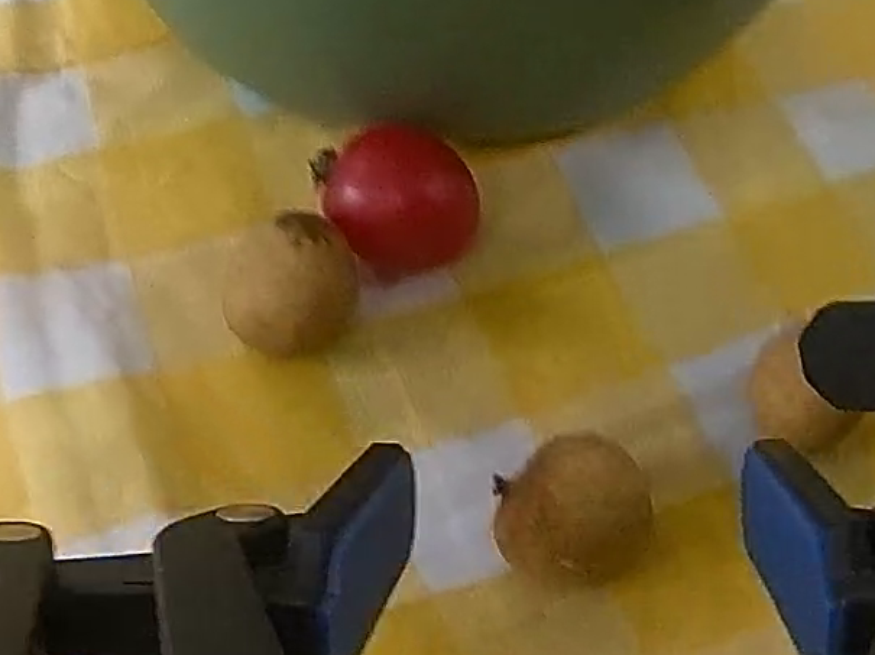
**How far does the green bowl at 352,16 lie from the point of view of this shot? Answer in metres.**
About 0.178 m.

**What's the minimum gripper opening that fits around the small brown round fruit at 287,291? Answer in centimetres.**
About 2.6 cm.

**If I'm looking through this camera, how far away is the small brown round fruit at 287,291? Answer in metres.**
About 0.184 m.

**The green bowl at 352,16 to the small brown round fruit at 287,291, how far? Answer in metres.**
About 0.049 m.

